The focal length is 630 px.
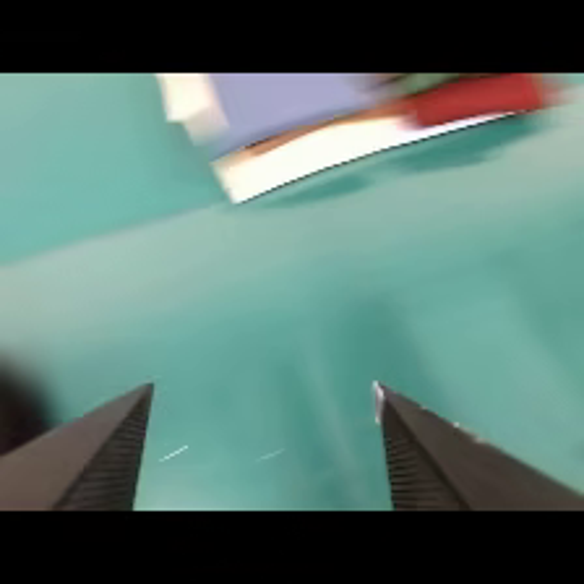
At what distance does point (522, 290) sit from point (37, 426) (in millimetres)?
454

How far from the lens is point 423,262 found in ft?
1.997

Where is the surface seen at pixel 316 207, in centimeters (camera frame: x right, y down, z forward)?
(4.6, -9.9, 65.1)

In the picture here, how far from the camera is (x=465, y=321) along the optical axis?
1.874ft

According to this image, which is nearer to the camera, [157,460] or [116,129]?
[157,460]

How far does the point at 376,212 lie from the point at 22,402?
1.264ft

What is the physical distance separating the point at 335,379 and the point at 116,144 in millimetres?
370

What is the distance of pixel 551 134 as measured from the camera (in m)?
0.689

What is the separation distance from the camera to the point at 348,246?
62.2 cm

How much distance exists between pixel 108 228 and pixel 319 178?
22.8 centimetres

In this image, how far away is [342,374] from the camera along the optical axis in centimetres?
54.9

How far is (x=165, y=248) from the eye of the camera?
62.9cm

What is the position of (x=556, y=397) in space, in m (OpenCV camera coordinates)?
(0.239, 0.080, 0.526)

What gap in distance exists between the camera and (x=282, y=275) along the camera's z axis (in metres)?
0.608

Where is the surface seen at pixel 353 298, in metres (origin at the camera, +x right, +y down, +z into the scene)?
(0.076, -0.003, 0.590)

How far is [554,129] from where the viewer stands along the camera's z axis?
693 mm

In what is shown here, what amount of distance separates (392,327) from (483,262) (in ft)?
0.388

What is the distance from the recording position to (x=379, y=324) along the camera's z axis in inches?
22.58

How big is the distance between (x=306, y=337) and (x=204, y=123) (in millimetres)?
281
